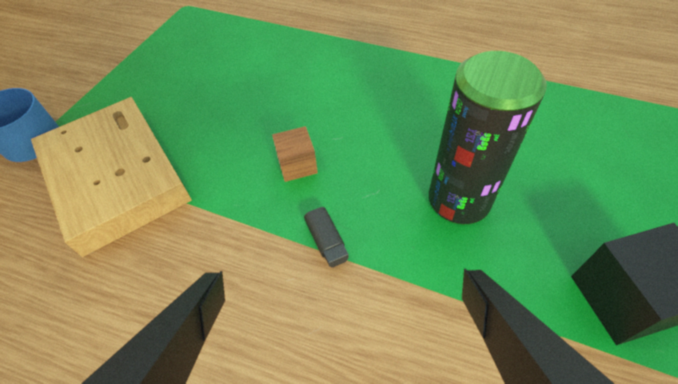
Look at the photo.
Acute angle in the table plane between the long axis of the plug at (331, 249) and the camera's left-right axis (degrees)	66
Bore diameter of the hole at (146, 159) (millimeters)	7
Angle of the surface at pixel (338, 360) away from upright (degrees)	90
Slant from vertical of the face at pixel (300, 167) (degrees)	0
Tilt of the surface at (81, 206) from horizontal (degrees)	0
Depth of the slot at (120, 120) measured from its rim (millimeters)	8
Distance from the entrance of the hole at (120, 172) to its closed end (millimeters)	4
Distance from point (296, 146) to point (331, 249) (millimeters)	97
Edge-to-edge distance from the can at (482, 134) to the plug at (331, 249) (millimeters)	82
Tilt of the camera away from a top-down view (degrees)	36
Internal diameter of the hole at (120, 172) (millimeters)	9
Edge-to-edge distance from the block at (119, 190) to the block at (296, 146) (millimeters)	83
